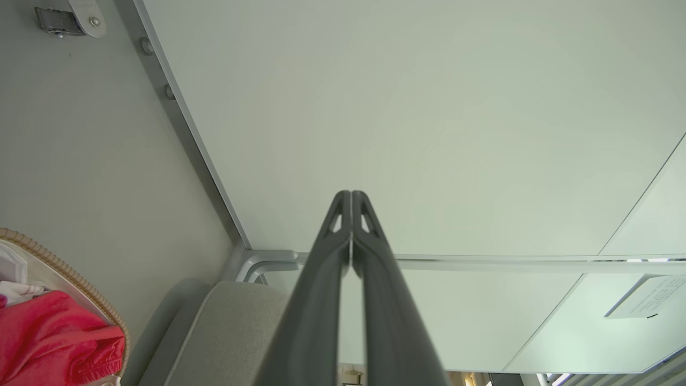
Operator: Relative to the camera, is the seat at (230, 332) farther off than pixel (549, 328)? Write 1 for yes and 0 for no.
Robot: 0
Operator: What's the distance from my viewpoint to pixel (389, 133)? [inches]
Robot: 23.9 inches
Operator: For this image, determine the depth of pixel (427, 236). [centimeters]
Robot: 80.8 centimeters
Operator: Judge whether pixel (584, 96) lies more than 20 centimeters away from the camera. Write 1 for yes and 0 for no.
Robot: 1
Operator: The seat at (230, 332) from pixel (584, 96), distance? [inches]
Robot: 34.6 inches
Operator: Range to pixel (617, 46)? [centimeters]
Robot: 43.7 centimeters
